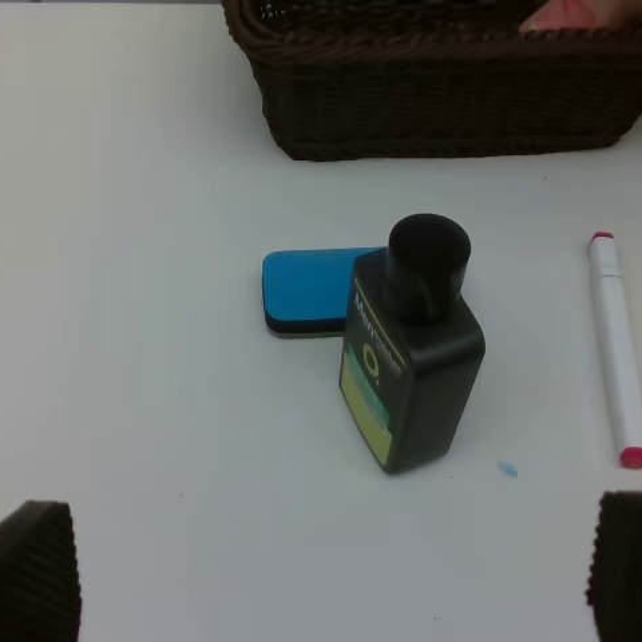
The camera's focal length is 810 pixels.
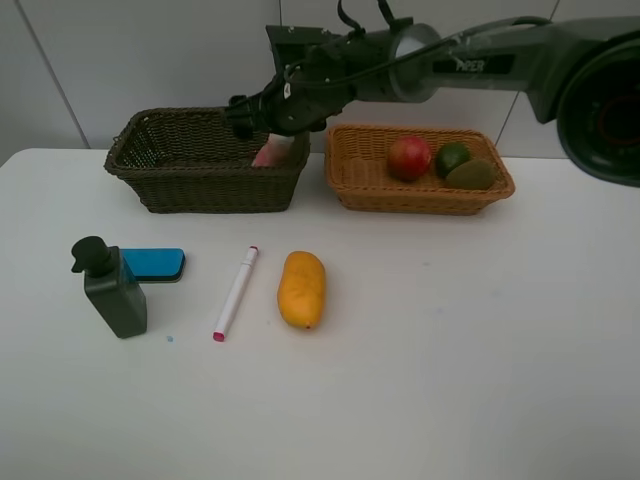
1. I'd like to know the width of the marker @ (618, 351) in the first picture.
I'd say 1.8 cm.
